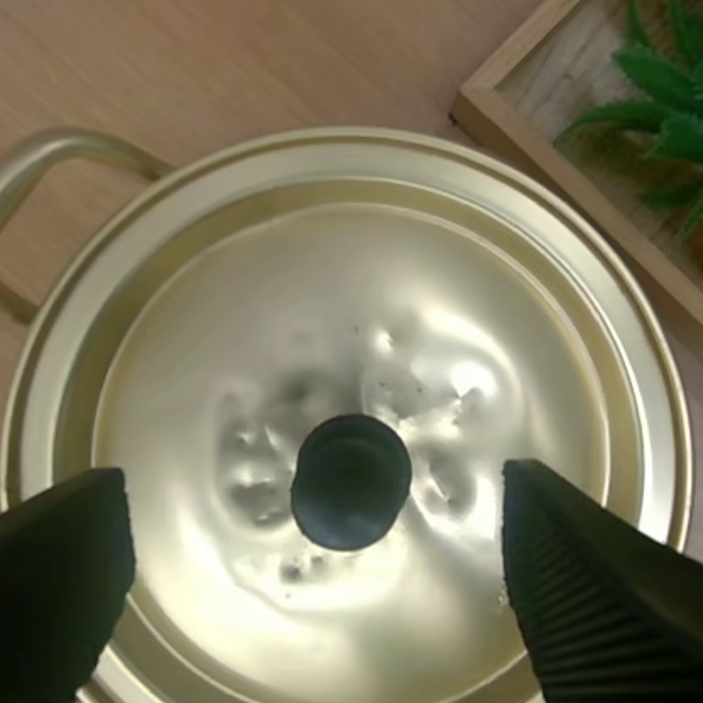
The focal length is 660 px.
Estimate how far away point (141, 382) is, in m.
0.167
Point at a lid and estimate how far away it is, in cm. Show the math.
Pixel: (306, 279)
Endpoints: (7, 436), (688, 436)
Span in the image = 688 - 7 = 681 px
Physical span ≈ 17.0 cm
Distance from the camera = focal length × physical span / span in the image = 660 × 17.0 / 681 = 16.5 cm
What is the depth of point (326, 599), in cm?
16.3
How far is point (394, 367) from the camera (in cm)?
16.3
